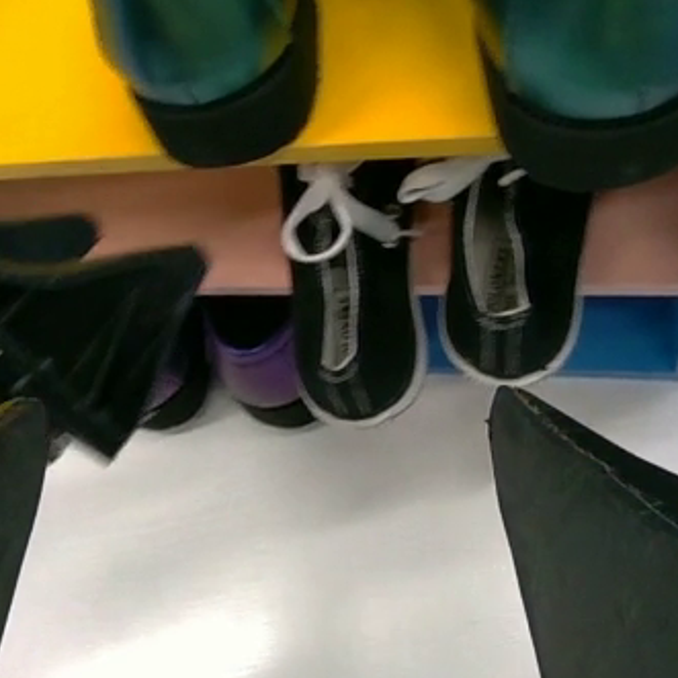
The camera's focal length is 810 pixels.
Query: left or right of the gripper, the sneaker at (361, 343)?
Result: right
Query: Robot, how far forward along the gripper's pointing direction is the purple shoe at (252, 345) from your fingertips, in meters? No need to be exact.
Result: 0.21 m
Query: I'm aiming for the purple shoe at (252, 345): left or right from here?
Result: left
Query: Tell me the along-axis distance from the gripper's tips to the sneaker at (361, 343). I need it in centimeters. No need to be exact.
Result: 14 cm
